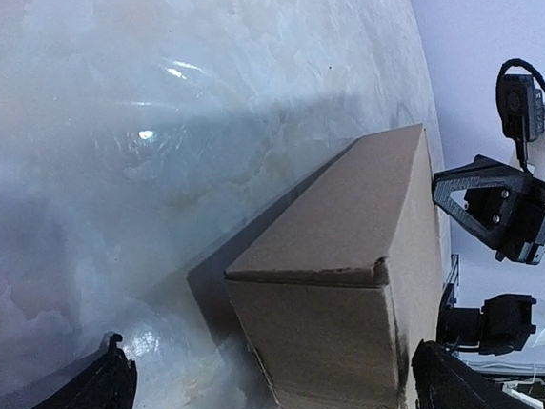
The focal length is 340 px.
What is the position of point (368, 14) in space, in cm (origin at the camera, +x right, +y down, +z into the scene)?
(9.9, -19.4, 29.8)

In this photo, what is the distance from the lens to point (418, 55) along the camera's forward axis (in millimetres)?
478

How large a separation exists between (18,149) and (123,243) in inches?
1.77

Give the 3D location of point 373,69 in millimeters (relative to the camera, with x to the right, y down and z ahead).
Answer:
(95, -127, 289)

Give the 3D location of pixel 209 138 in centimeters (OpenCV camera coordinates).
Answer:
(-2.5, -2.6, 13.2)

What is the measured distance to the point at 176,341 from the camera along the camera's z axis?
0.114 metres

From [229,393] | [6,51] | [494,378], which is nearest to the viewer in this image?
[6,51]

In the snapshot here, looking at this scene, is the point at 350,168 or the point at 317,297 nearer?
the point at 317,297

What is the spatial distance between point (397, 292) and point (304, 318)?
2.8 centimetres

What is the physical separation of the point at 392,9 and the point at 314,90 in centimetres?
29.7

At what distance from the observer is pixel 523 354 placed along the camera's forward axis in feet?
1.818

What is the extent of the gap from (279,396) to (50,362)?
87 mm

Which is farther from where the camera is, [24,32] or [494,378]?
[494,378]

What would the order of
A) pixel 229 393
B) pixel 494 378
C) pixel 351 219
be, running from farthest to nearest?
pixel 494 378 → pixel 229 393 → pixel 351 219

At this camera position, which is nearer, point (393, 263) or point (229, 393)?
point (393, 263)

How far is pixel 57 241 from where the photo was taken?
0.274ft

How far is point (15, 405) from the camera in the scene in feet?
0.214

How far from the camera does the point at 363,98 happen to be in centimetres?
26.1

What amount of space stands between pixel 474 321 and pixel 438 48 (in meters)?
0.507

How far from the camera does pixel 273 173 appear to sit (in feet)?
0.538

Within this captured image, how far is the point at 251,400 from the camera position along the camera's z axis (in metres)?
0.142

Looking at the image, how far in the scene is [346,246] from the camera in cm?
9.5

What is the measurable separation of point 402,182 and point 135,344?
11.8cm
